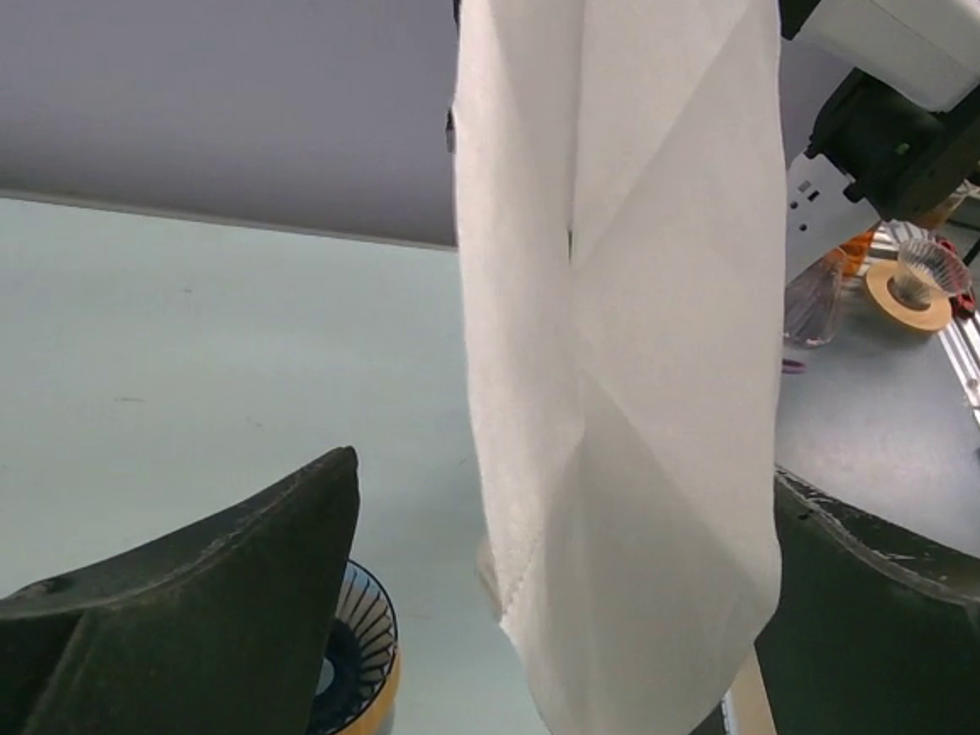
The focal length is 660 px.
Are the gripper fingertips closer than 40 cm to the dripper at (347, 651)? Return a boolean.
True
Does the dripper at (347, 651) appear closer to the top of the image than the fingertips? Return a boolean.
False.
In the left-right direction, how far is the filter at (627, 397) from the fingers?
From here, 0.012 m right.
